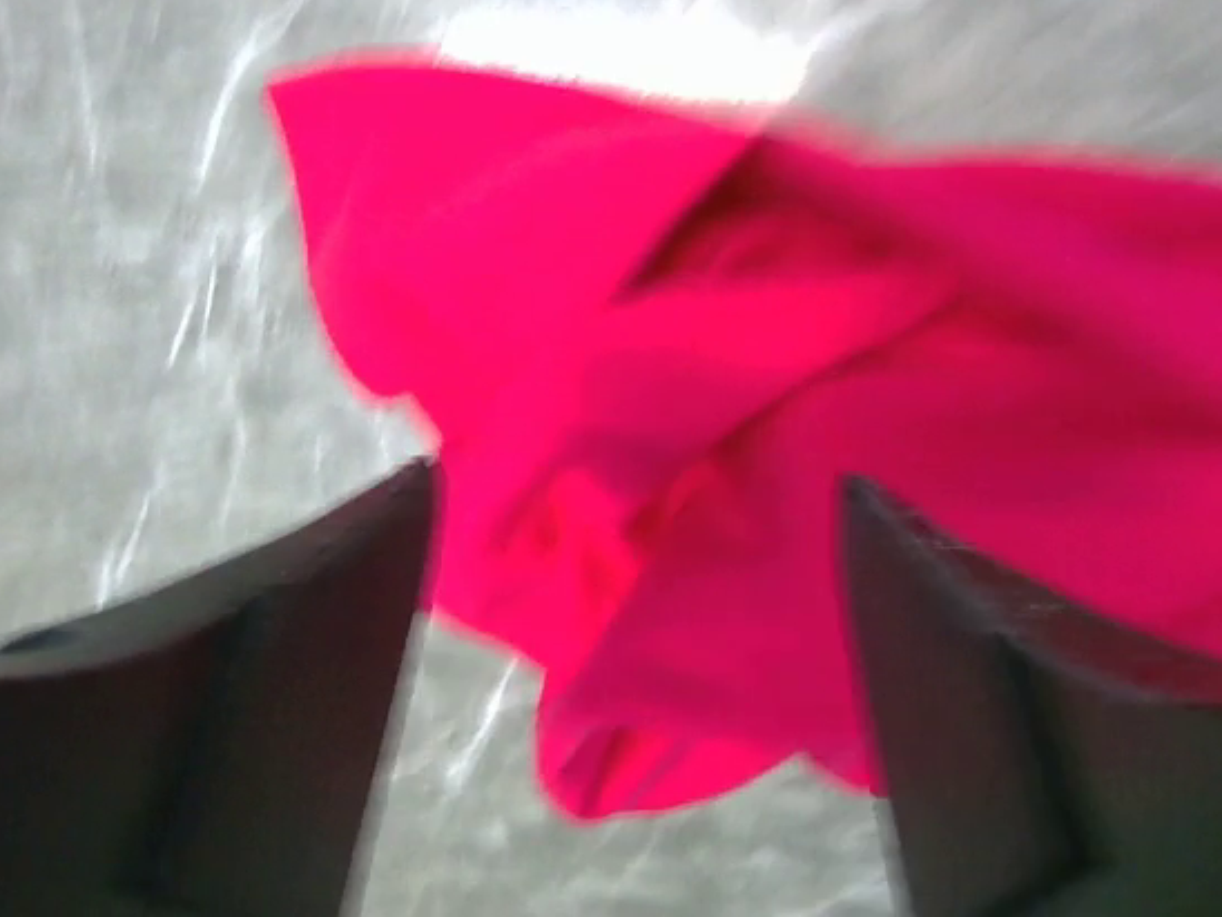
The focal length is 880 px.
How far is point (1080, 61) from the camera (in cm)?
20.1
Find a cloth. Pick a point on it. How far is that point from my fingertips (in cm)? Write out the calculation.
Where the fingertips would meet: pixel (635, 491), depth ~ 14.9 cm
Cloth: pixel (661, 320), depth ~ 18.0 cm
Forward = object depth - fingertip depth = 18.0 - 14.9 = 3.1 cm
Right of the fingertips ~ 0.4 cm
Down from the fingertips ~ -3.1 cm
Total distance = sqrt(forward**2 + right**2 + down**2) = sqrt(3.1**2 + 0.4**2 + (-3.1)**2) = 4.4 cm
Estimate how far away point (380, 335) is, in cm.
22.3
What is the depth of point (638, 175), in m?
0.18
